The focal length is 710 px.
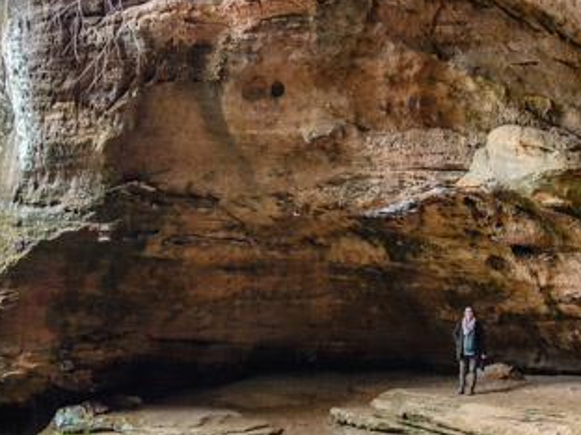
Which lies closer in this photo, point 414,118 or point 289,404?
point 414,118

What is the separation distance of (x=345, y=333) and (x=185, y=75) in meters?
5.51

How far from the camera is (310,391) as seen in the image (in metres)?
12.0

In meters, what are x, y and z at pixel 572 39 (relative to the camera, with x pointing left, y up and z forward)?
(-3.41, 2.15, 8.72)

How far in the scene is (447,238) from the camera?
10.2m

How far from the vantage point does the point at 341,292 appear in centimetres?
1206

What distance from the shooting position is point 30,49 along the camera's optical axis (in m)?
9.98

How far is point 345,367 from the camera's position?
13204mm

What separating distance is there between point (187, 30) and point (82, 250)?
11.9ft

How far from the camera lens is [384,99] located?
9.73 m

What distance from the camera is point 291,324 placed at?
12.7 metres

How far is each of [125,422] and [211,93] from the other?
540 centimetres

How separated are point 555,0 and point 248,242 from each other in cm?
559

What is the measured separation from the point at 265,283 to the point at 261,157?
255cm

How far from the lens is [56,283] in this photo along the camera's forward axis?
11001mm

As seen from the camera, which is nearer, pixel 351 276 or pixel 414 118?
pixel 414 118

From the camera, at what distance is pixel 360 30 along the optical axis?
9437 millimetres

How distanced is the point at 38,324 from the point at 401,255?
19.4 feet

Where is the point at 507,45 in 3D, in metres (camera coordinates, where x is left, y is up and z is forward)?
(-2.76, 2.19, 9.16)

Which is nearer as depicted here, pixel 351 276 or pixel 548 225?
pixel 548 225

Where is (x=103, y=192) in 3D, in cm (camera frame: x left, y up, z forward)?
(270, 36, 1022)
